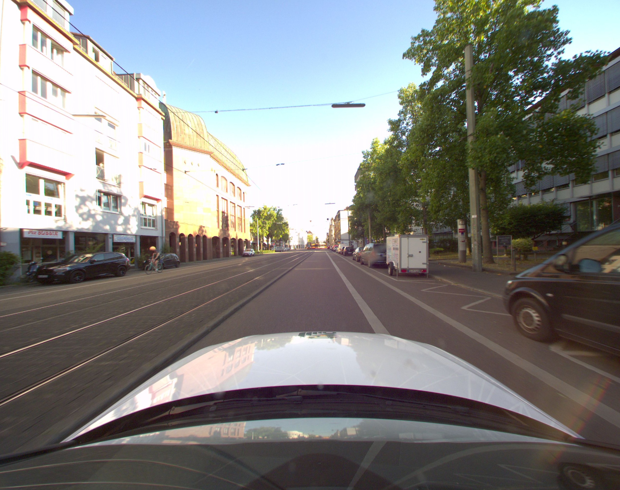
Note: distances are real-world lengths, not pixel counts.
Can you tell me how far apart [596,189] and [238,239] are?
52.9 meters

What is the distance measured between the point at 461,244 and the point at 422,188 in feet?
15.8

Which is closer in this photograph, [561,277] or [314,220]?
[561,277]

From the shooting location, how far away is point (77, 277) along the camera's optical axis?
13.3 metres

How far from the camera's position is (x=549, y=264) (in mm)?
3260

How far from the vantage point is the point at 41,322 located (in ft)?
16.8

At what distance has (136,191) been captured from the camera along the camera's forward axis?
21.4 metres

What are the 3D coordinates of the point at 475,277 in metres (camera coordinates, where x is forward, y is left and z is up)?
(9.99, -6.92, -1.43)

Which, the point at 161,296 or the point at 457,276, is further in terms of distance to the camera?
the point at 457,276

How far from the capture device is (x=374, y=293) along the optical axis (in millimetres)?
7403

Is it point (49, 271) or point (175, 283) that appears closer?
point (175, 283)

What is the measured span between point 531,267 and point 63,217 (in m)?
24.5

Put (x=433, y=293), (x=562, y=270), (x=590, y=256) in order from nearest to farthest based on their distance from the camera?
(x=590, y=256) < (x=562, y=270) < (x=433, y=293)

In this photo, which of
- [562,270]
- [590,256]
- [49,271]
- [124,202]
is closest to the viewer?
[590,256]

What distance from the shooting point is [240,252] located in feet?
185

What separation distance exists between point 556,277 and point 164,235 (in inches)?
1154

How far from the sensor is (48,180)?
14.8m

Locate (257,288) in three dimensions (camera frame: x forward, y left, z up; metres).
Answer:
(8.18, 2.01, -1.57)

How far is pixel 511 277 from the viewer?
428 cm

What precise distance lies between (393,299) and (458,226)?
11042mm

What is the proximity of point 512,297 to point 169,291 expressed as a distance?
974cm

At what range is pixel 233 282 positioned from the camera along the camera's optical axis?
1004 cm

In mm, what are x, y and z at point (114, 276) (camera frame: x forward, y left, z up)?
(15923, 13705, -2213)
